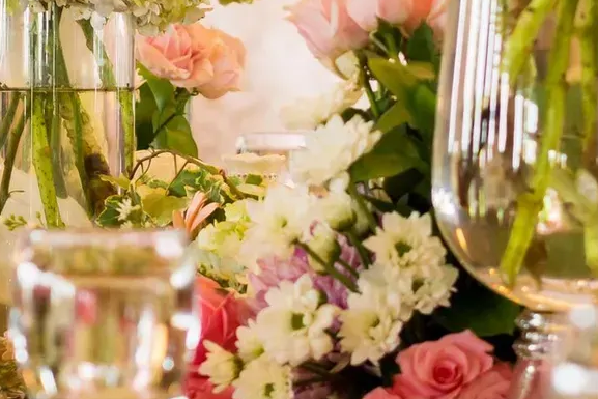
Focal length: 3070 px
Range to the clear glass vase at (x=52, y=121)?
2.37 m
